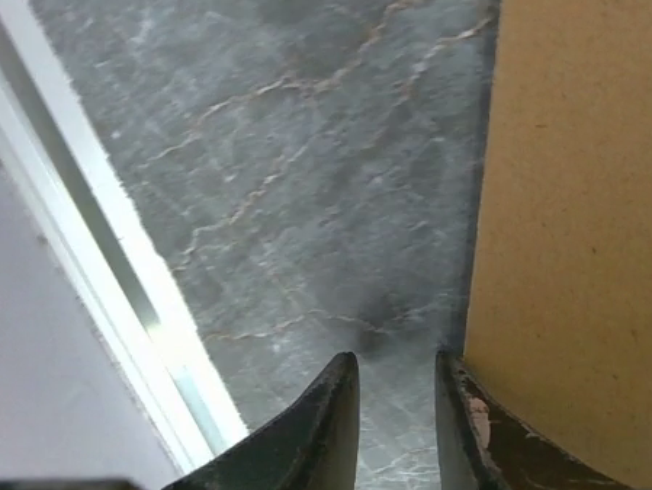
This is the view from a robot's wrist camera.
Q1. Work out how far the spot at (39, 197) is from the camera's viewpoint.
A1. About 22.9 centimetres

Q2. closer to camera: the spot at (50, 146) or the spot at (612, 292)?
A2. The spot at (612, 292)

Q3. what is distance of the spot at (401, 324) to the camera
A3. About 14.7 centimetres

Q4. How far is the spot at (363, 483) from where the picture was taken?
A4. About 17.4 centimetres

